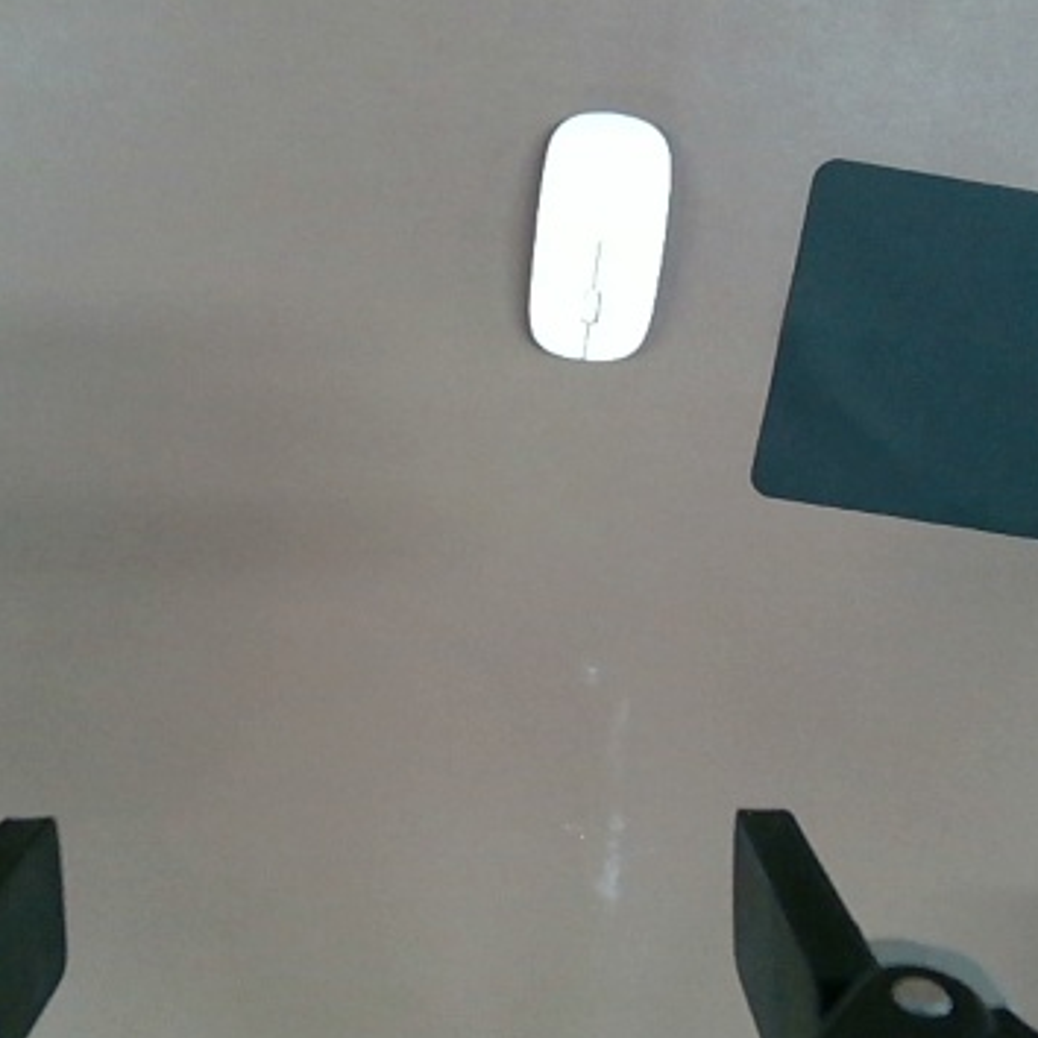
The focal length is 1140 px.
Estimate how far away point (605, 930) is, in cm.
60.8
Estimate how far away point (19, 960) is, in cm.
13.7
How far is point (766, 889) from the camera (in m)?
0.131
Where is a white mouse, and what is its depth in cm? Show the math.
Pixel: (605, 159)
Edges: (587, 358), (613, 116)
Size in the image = sqrt((613 - 587)**2 + (358 - 116)**2) = 243 px
Actual size ~ 11.0 cm
Depth = focal length * actual size / size in the image = 1140 * 11.0 / 243 = 51.6 cm
